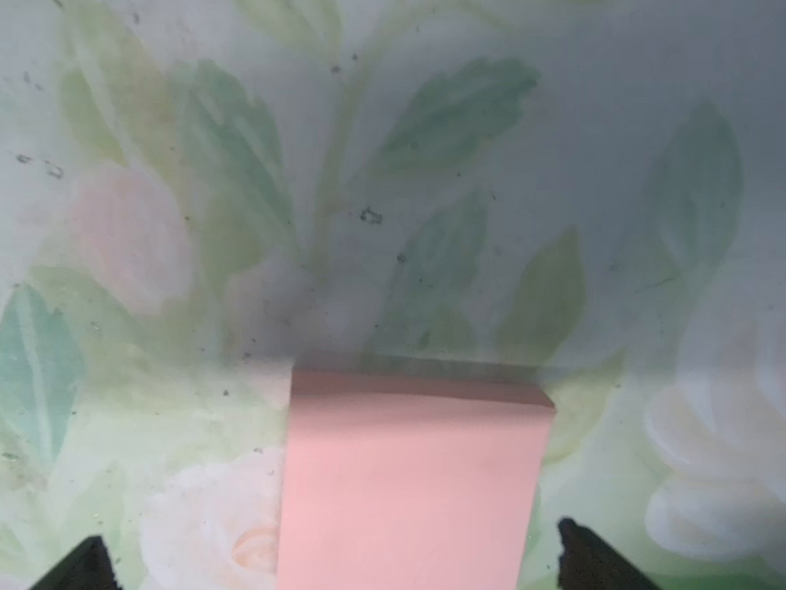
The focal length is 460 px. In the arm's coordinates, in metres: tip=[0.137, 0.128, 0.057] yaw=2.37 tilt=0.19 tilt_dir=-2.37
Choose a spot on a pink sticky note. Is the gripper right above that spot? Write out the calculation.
Pink sticky note: pixel (411, 470)
Where the gripper would land: (327, 433)
Offset right in the image ≈ 0.025 m
Offset up in the image ≈ -0.011 m
Image right, in the arm's axes = (cos(yaw), sin(yaw)) = (cos(2.37), sin(2.37)) = (-0.717, 0.697)
Image up, in the arm's axes = (-sin(yaw), cos(yaw)) = (-0.697, -0.717)
Move = offset right × image right + offset up × image up = 0.025 × (-0.717, 0.697) + (-0.011) × (-0.697, -0.717) = (-0.010, 0.025) m
New position = tip + move = (0.137, 0.128) + (-0.010, 0.025) = (0.127, 0.153) m
Length of the move = √((-0.010)² + 0.025²) = 0.027 m
Lined up (within 0.02 m)? 0.027 ≥ 0.02, so no
